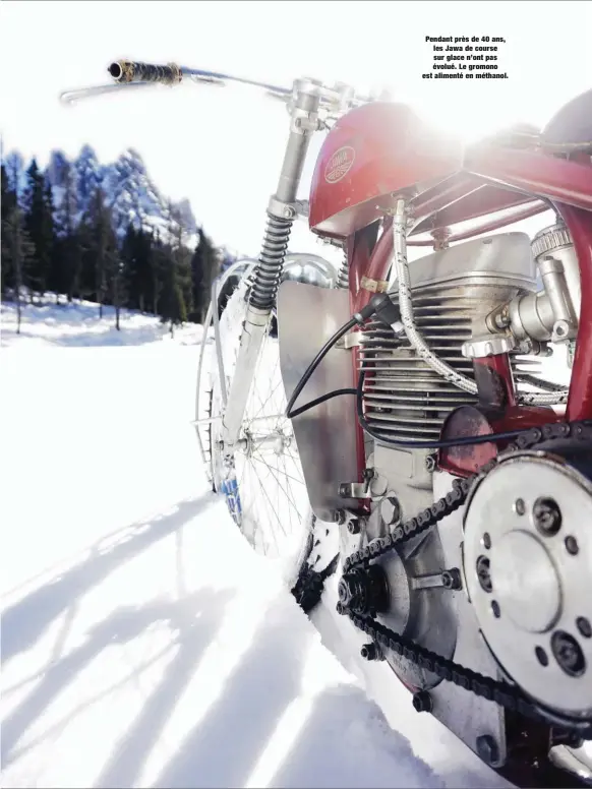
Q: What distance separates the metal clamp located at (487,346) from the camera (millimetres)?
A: About 624 millimetres.
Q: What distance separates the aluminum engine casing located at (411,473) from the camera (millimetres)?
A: About 723 millimetres.
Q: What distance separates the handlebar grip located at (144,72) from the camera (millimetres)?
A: About 800 millimetres.
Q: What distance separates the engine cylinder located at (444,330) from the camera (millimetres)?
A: About 692 millimetres.
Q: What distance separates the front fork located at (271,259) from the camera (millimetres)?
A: About 963 millimetres.
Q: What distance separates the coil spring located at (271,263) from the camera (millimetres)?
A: About 967 millimetres.
